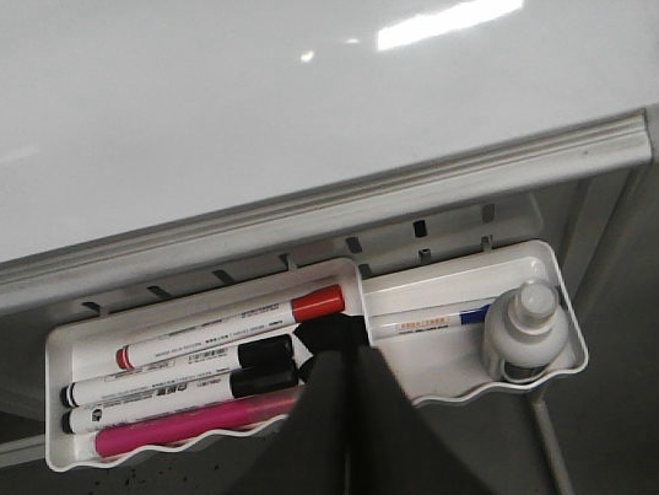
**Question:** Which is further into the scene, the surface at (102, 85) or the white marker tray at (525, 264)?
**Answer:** the white marker tray at (525, 264)

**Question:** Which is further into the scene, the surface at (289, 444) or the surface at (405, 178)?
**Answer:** the surface at (405, 178)

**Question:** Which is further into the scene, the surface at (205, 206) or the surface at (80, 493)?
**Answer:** the surface at (80, 493)

